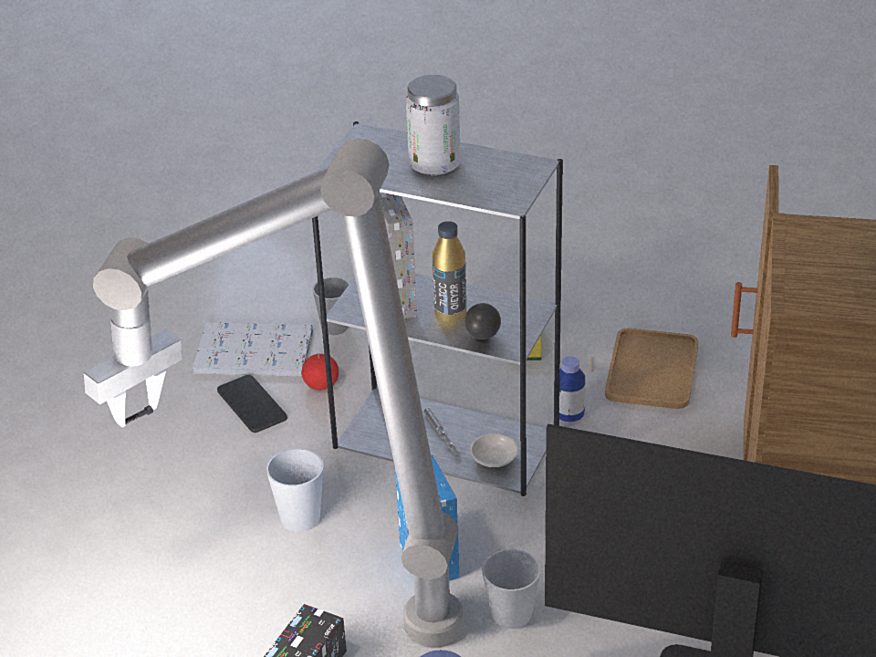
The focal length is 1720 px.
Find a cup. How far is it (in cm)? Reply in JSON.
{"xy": [511, 586], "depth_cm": 258.8}
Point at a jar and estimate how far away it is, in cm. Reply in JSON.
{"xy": [432, 125], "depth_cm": 250.1}
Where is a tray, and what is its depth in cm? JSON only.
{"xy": [651, 368], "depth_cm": 303.4}
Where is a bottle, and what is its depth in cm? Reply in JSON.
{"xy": [449, 275], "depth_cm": 265.7}
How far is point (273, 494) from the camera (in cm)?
271.1
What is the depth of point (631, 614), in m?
2.378
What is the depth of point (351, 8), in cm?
418.7
